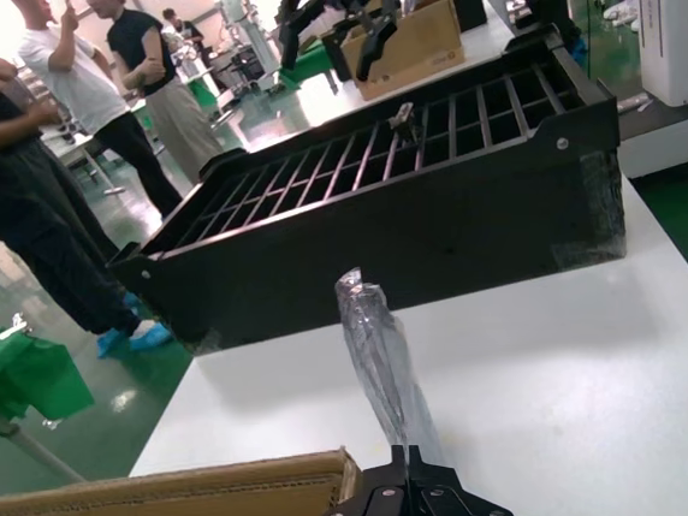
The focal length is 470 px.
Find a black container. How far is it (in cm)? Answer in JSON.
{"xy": [504, 196], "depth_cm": 46.6}
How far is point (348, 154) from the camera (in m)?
0.67
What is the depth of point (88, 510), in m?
0.26
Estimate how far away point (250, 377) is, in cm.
57.0
